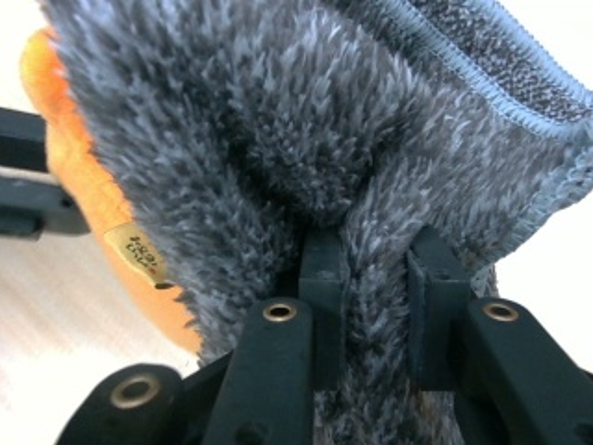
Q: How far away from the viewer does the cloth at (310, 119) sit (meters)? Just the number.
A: 0.080
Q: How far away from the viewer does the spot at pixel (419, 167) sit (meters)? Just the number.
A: 0.087
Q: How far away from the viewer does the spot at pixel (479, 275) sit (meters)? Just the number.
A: 0.102
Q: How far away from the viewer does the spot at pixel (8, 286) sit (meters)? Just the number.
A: 0.217
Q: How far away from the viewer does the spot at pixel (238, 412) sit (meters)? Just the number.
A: 0.051
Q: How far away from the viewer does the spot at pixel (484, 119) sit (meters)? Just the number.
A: 0.094
